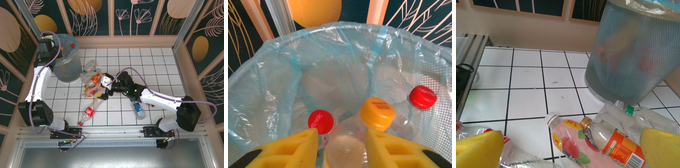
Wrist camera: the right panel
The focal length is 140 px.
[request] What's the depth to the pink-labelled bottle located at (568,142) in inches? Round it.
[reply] 11 inches
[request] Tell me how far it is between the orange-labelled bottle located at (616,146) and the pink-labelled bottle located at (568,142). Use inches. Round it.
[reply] 4 inches
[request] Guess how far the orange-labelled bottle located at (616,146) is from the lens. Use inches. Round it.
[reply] 11 inches
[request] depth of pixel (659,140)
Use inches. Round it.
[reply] 3 inches
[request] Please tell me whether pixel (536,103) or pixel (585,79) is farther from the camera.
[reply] pixel (585,79)
